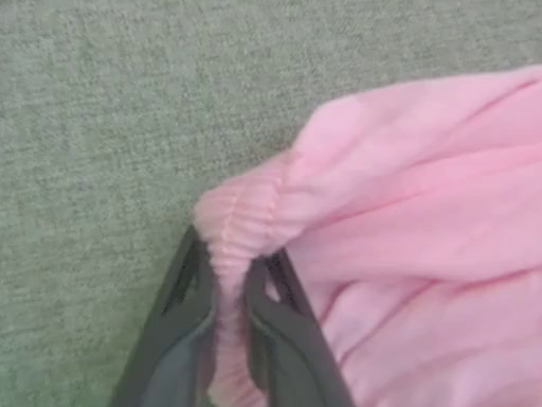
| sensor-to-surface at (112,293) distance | 10.0cm |
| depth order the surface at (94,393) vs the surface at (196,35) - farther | the surface at (196,35) |
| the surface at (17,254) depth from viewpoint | 9.9cm |
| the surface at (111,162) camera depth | 10.6cm |
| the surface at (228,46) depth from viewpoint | 11.8cm |
